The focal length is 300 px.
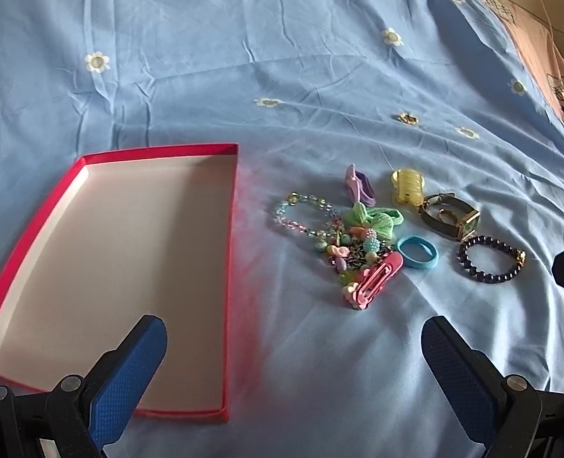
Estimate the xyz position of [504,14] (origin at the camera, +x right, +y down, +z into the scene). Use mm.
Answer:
(716, -710, 601)

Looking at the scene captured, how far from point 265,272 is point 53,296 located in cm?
18.7

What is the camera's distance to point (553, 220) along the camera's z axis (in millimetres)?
249

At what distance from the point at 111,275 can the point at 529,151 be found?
0.689 m

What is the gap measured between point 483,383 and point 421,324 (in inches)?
5.03

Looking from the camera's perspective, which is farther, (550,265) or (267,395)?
(550,265)

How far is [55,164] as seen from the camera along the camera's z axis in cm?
38.2

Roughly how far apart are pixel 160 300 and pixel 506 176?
427 mm

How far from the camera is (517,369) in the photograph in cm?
14.5

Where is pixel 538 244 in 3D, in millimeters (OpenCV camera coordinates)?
(262, 16, 229)

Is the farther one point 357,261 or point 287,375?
point 357,261

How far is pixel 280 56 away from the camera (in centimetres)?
50.5

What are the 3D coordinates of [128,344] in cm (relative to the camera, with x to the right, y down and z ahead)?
(-4.8, 3.6, 8.2)

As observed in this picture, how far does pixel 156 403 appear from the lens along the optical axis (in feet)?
0.500

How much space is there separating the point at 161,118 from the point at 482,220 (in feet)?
1.529

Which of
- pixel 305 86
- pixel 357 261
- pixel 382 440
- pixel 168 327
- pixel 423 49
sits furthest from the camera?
pixel 423 49

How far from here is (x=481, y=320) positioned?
0.581 feet

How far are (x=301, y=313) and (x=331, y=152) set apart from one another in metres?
0.216

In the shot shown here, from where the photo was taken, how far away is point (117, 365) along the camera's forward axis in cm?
7.2

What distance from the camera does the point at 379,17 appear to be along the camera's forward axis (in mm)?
511

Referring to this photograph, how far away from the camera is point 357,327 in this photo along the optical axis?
186mm

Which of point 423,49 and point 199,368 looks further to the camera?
point 423,49

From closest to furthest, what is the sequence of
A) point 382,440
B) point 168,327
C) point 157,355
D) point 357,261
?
point 157,355, point 382,440, point 168,327, point 357,261
